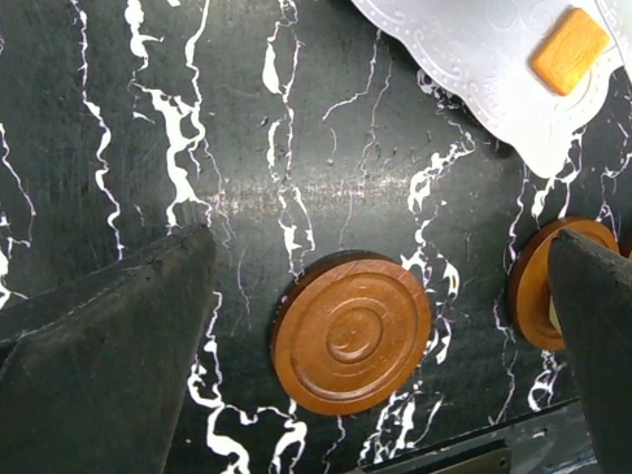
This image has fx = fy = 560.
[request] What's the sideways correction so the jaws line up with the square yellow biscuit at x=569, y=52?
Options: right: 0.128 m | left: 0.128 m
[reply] right: 0.128 m
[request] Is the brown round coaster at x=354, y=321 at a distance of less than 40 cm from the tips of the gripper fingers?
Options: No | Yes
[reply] Yes
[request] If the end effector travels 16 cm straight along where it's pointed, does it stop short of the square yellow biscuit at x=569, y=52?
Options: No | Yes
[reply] Yes
